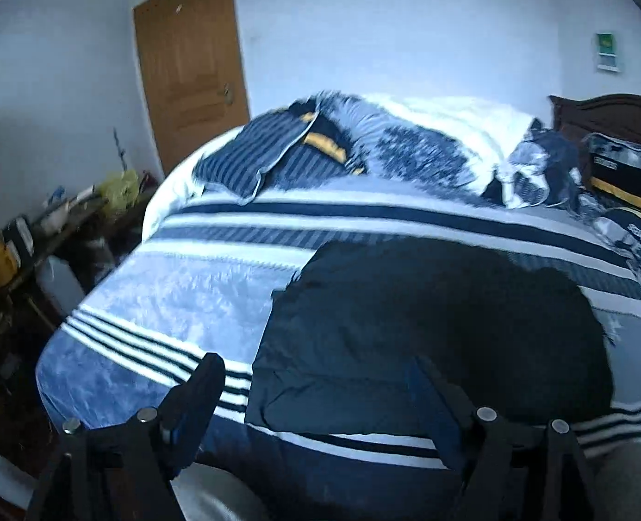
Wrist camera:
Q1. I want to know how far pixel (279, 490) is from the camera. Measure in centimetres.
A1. 23.3 cm from the camera.

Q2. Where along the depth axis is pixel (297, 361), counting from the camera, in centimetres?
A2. It's about 30.0 cm away.

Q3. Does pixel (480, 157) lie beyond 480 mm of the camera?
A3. yep

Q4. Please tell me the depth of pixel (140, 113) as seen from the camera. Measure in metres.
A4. Around 1.914 m.

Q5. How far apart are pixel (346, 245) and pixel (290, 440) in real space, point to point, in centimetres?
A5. It comes to 31.1 cm.

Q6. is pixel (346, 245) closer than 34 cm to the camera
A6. nope

